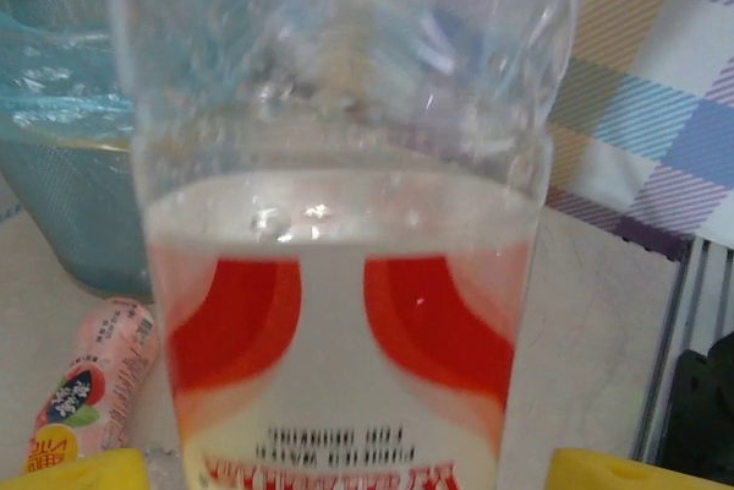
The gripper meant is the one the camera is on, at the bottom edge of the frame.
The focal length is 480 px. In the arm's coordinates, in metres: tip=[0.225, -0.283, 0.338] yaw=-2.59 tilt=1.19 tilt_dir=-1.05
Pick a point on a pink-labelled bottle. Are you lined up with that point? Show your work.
Pink-labelled bottle: pixel (85, 417)
Spot straight below the gripper: below the image
Gap right in the image ≈ -0.177 m
Gap up in the image ≈ 0.135 m
Image right, in the arm's axes = (cos(yaw), sin(yaw)) = (cos(-2.59), sin(-2.59)) = (-0.852, -0.524)
Image up, in the arm's axes = (-sin(yaw), cos(yaw)) = (0.524, -0.852)
Move = gap right * image right + gap up * image up = -0.177 * (-0.852, -0.524) + 0.135 * (0.524, -0.852) = (0.222, -0.022) m
Target = tip + move = (0.225, -0.283) + (0.222, -0.022) = (0.447, -0.305) m
Distance to move = sqrt(0.222^2 + (-0.022)^2) = 0.223 m
Lined up (within 0.02 m)? 0.223 >= 0.02, so no
